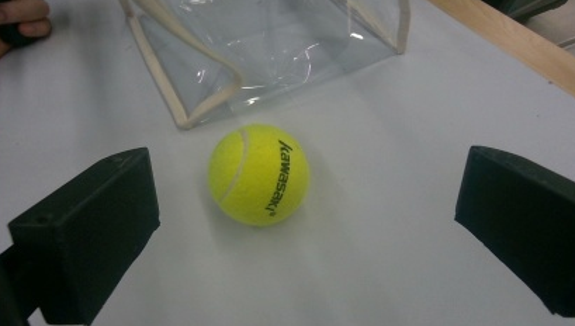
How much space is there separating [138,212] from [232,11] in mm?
367

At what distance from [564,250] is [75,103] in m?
0.353

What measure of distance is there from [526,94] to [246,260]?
0.300 metres

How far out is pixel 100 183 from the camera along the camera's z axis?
0.067 metres

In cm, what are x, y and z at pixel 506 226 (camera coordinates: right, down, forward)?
(5.3, 1.6, 7.4)

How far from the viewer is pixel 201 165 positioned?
0.813 feet

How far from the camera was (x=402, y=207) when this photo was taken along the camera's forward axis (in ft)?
0.745

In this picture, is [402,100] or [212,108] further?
[402,100]

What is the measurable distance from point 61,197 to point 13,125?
0.971 ft

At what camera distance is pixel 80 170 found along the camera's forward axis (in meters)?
0.246

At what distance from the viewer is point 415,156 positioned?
25.3cm

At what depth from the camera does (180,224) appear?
0.219 metres

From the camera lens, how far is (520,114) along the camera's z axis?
27.8 cm

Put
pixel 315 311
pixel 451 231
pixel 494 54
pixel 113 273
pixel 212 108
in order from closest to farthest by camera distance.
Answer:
pixel 113 273 → pixel 315 311 → pixel 451 231 → pixel 212 108 → pixel 494 54

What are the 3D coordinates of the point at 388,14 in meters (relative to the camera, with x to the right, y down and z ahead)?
(0.122, -0.178, 0.366)

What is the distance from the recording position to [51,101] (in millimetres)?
291

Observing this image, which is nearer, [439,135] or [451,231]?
[451,231]

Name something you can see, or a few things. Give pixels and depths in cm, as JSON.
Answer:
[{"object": "white tabletop", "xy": [381, 274], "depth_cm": 20.0}, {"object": "tennis ball", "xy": [259, 174], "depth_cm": 17.4}]
